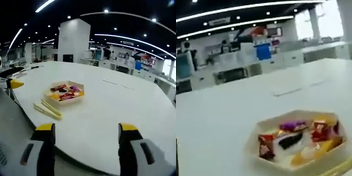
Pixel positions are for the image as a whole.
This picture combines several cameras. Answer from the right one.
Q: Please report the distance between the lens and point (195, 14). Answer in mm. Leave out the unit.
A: 4385
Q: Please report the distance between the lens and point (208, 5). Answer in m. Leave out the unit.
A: 4.217
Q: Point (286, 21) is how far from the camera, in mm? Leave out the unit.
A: 5167
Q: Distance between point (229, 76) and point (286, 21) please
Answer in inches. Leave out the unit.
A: 121.9
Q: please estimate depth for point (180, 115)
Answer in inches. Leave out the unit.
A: 25.3
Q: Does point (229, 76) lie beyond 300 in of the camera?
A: no
